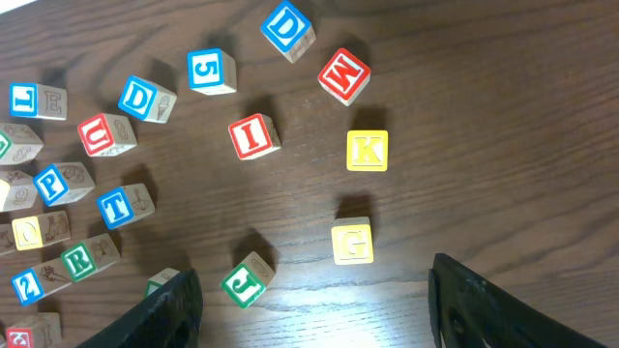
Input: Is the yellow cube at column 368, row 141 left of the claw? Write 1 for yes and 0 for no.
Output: 0
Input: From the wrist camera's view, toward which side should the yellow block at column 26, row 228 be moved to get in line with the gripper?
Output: right
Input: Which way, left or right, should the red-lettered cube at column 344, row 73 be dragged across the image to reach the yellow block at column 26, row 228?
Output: left
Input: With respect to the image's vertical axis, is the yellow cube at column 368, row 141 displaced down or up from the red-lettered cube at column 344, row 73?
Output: down
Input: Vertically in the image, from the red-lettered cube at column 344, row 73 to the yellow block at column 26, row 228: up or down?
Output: down
